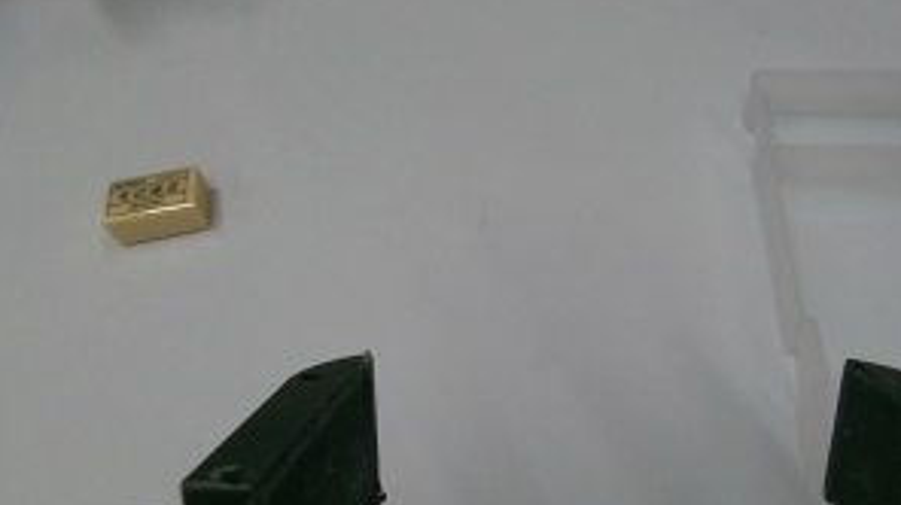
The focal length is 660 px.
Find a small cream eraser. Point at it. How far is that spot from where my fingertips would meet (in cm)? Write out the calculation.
Where the fingertips would meet: pixel (590, 385), depth ~ 11.2 cm
Small cream eraser: pixel (156, 202), depth ~ 23.6 cm
Forward = object depth - fingertip depth = 23.6 - 11.2 = 12.4 cm
Right of the fingertips ~ -14.5 cm
Down from the fingertips ~ -5.8 cm
Total distance = sqrt(forward**2 + right**2 + down**2) = sqrt(12.4**2 + (-14.5)**2 + (-5.8)**2) = 19.9 cm
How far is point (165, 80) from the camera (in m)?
0.294
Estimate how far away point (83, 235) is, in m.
0.246
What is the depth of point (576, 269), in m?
0.230
